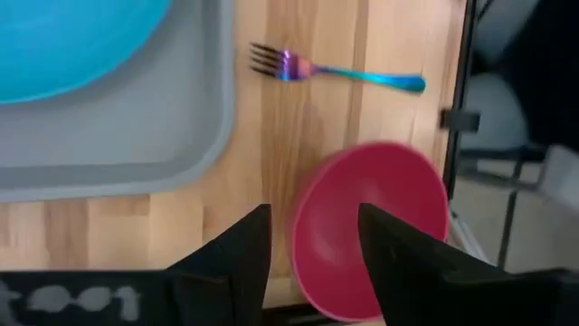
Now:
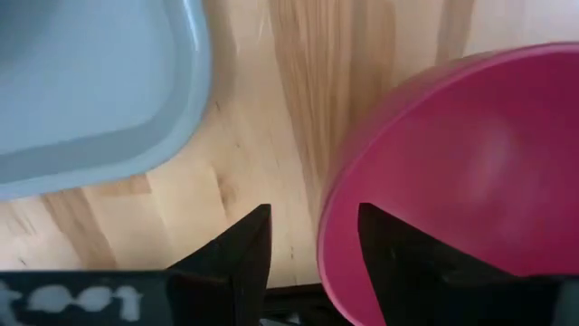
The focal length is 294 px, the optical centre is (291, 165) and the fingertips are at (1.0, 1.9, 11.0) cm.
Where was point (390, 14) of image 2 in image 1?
[321, 122]
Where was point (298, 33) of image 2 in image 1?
[274, 122]
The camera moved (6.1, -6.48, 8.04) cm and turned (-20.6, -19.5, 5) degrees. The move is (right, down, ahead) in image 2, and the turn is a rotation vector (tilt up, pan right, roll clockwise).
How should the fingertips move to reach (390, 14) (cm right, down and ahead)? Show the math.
Same point in image 1: (321, 122)
Lens distortion: small
Without the rotation = (321, 122) rotated by (20.6, 19.5, -5) degrees = (433, -19)
Parallax in x = 433 − 390 = 43 px
Pixels from centre = 433 − 291 = 142 px
Depth = (focal length × move right − pixels from centre × move ahead) ÷ parallax = (294 × 6.1 − 142 × 8.04) ÷ 43 = (1793.4 − 1141.68) ÷ 43 = 651.72 ÷ 43 = 15.2 cm
Right of the camera = (x − centre x) × depth ÷ focal length = (390 − 291) × 15.2 ÷ 294 = 5.1 cm
Down from the camera = (y − centre y) × depth ÷ focal length = (14 − 165) × 15.2 ÷ 294 = -7.8 cm
From the fingertips = (right, down, depth) − fingertips = (5.1, -7.8, 15.2) − (1.0, 1.9, 11.0) = (4.1, -9.7, 4.2) cm
Is that point where the fingertips would close? no
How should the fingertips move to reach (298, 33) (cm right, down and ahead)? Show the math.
Same point in image 1: (274, 122)
Lens distortion: small
Without the rotation = (274, 122) rotated by (20.6, 19.5, -5) degrees = (372, -6)
Parallax in x = 372 − 298 = 74 px
Pixels from centre = 372 − 291 = 81 px
Depth = (focal length × move right − pixels from centre × move ahead) ÷ parallax = (294 × 6.1 − 81 × 8.04) ÷ 74 = (1793.4 − 651.24) ÷ 74 = 1142.16 ÷ 74 = 15.4 cm
Right of the camera = (x − centre x) × depth ÷ focal length = (298 − 291) × 15.4 ÷ 294 = 0.4 cm
Down from the camera = (y − centre y) × depth ÷ focal length = (33 − 165) × 15.4 ÷ 294 = -6.9 cm
From the fingertips = (right, down, depth) − fingertips = (0.4, -6.9, 15.4) − (1.0, 1.9, 11.0) = (-0.6, -8.8, 4.4) cm
Is that point where the fingertips would close? no
